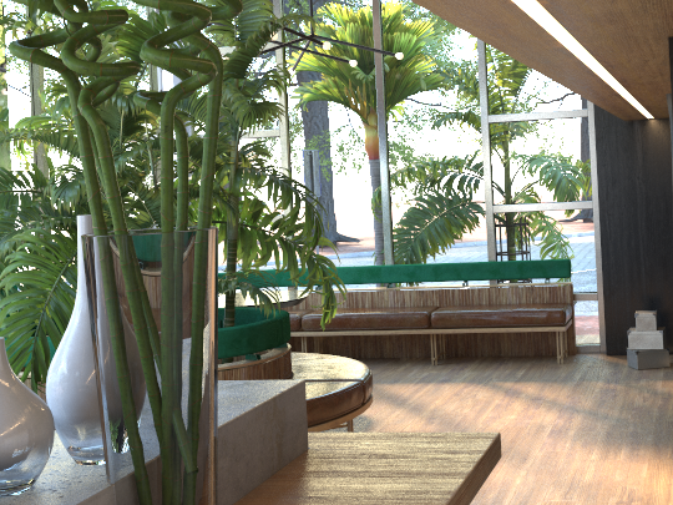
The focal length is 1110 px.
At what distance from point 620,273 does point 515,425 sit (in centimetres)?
277

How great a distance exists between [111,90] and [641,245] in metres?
8.04

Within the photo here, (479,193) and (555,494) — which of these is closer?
(555,494)

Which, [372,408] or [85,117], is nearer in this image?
[85,117]

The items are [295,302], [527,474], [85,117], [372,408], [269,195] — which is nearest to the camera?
[85,117]

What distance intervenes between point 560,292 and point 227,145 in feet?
13.4

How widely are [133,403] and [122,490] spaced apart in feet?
0.44

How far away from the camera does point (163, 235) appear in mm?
1626

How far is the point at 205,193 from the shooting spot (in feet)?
5.63

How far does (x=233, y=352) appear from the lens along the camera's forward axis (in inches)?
249

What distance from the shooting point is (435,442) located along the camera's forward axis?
8.02ft

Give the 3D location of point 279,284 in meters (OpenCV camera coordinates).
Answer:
(-0.52, 0.29, 10.44)

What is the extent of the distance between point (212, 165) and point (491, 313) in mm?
7815

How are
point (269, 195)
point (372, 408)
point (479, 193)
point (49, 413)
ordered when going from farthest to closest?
1. point (479, 193)
2. point (372, 408)
3. point (269, 195)
4. point (49, 413)

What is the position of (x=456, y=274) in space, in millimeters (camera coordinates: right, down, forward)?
(1081, 201, 9916)

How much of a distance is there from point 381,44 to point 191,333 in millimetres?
8743

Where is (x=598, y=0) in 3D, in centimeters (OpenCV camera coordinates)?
(62, -60, 255)

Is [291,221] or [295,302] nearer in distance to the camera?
[291,221]

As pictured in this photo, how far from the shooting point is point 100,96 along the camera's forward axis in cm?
188

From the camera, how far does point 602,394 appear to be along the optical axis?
311 inches

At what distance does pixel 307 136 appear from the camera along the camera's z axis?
10.5 meters

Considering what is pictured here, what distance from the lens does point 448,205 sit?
10.1m

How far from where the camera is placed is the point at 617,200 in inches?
369
